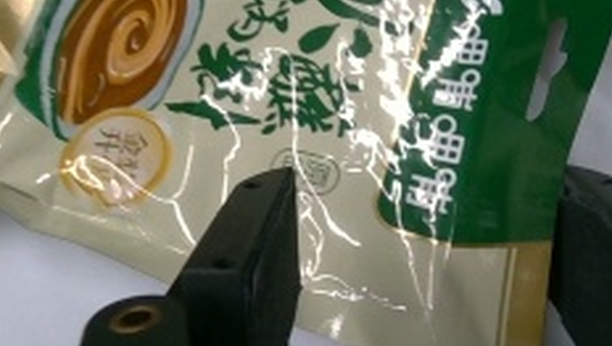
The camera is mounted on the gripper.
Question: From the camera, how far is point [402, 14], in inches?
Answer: approx. 5.4 in

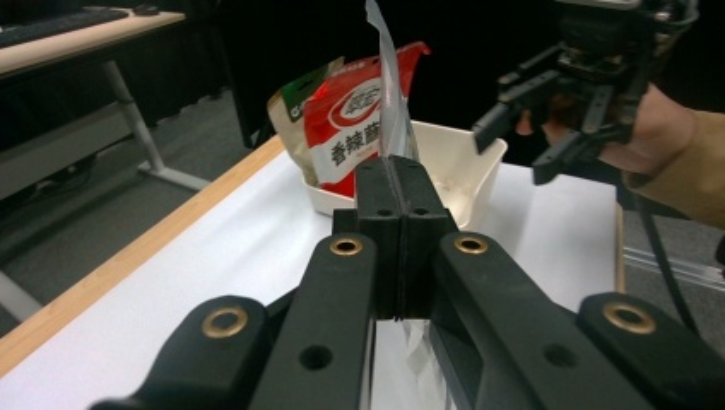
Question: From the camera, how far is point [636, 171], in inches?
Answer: approx. 13.3 in

